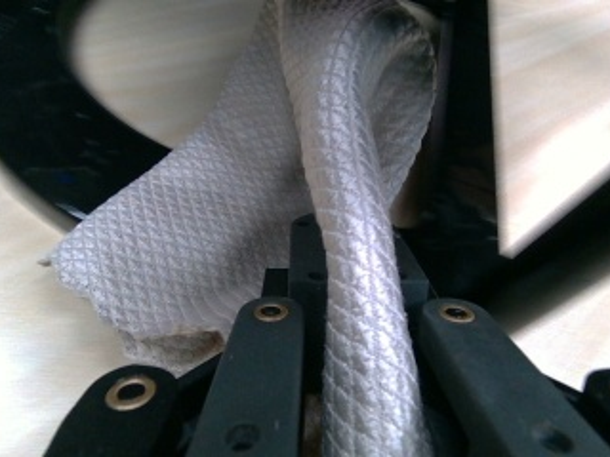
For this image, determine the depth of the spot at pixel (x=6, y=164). approximately 135 millimeters
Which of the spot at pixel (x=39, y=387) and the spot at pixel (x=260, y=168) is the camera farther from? the spot at pixel (x=260, y=168)
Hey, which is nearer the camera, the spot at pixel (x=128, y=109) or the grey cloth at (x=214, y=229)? the grey cloth at (x=214, y=229)
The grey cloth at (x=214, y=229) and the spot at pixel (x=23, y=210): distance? approximately 61 millimeters
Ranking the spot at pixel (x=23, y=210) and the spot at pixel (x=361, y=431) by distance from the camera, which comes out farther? the spot at pixel (x=23, y=210)
